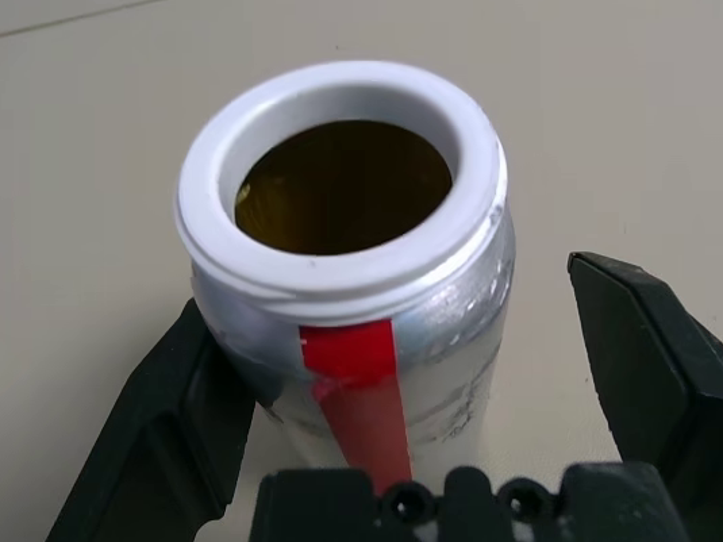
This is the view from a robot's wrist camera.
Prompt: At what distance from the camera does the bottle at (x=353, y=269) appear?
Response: 7.1 cm.

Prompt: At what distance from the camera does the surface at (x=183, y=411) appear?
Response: 8.0 cm.

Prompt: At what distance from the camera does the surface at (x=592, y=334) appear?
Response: 11.1 cm.

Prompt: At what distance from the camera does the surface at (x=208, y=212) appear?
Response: 8.0 cm.

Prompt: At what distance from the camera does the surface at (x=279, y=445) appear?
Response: 18.5 cm.

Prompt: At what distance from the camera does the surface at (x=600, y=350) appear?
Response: 10.6 cm.

